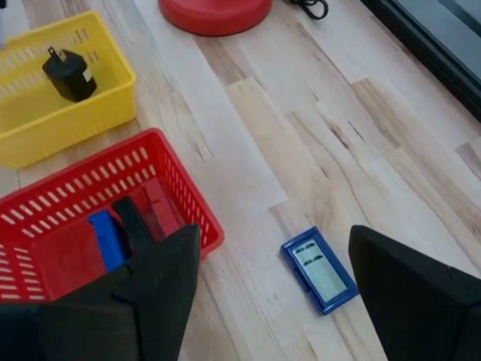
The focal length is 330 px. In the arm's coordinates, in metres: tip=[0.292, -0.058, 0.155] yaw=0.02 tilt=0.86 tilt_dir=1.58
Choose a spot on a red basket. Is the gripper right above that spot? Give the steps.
Red basket: pixel (30, 237)
Spot straight below the gripper: (255, 308)
Error right in the image ≈ -0.186 m
Error up in the image ≈ 0.053 m
Image right, in the arm's axes = (cos(yaw), sin(yaw)) = (cos(0.02), sin(0.02)) = (1.000, 0.020)
Image up, in the arm's axes = (-sin(yaw), cos(yaw)) = (-0.020, 1.000)
Move = error right · image right + error up · image up = -0.186 · (1.000, 0.020) + 0.053 · (-0.020, 1.000) = (-0.187, 0.049) m
New position = tip + move = (0.292, -0.058) + (-0.187, 0.049) = (0.105, -0.009) m
Length of the move = √((-0.187)² + 0.049²) = 0.193 m
Lined up (within 0.02 m)? 0.193 ≥ 0.02, so no
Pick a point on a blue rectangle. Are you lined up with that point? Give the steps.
Blue rectangle: pixel (329, 294)
Spot straight below the gripper: (255, 308)
Error right in the image ≈ 0.057 m
Error up in the image ≈ 0.009 m
Image right, in the arm's axes = (cos(yaw), sin(yaw)) = (cos(0.02), sin(0.02)) = (1.000, 0.020)
Image up, in the arm's axes = (-sin(yaw), cos(yaw)) = (-0.020, 1.000)
Move = error right · image right + error up · image up = 0.057 · (1.000, 0.020) + 0.009 · (-0.020, 1.000) = (0.057, 0.010) m
New position = tip + move = (0.292, -0.058) + (0.057, 0.010) = (0.349, -0.048) m
Length of the move = √(0.057² + 0.010²) = 0.058 m
Lined up (within 0.02 m)? 0.058 ≥ 0.02, so no
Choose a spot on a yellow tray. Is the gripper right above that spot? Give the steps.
Yellow tray: pixel (19, 114)
Spot straight below the gripper: (255, 308)
Error right in the image ≈ -0.241 m
Error up in the image ≈ 0.185 m
Image right, in the arm's axes = (cos(yaw), sin(yaw)) = (cos(0.02), sin(0.02)) = (1.000, 0.020)
Image up, in the arm's axes = (-sin(yaw), cos(yaw)) = (-0.020, 1.000)
Move = error right · image right + error up · image up = -0.241 · (1.000, 0.020) + 0.185 · (-0.020, 1.000) = (-0.245, 0.180) m
New position = tip + move = (0.292, -0.058) + (-0.245, 0.180) = (0.047, 0.122) m
Length of the move = √((-0.245)² + 0.180²) = 0.304 m
Lined up (within 0.02 m)? 0.304 ≥ 0.02, so no
